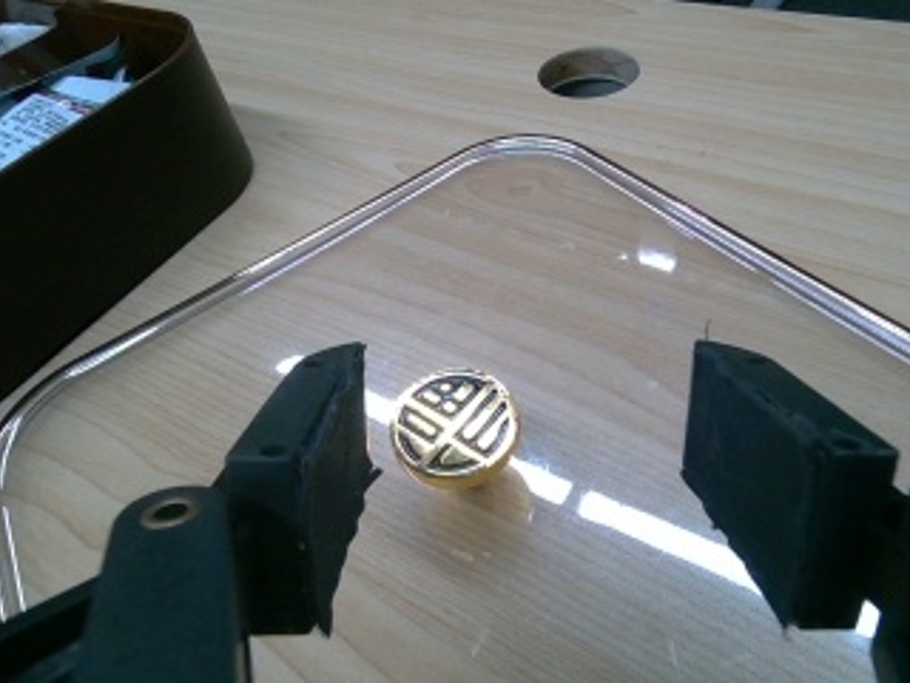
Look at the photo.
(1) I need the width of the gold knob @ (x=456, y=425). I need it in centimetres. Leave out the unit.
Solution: 3.2
